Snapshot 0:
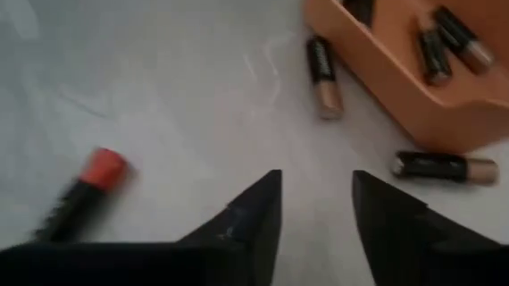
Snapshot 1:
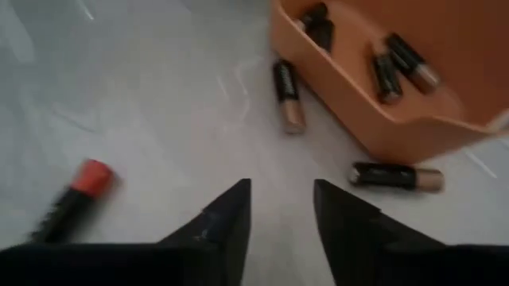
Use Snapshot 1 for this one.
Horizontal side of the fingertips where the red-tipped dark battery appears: left
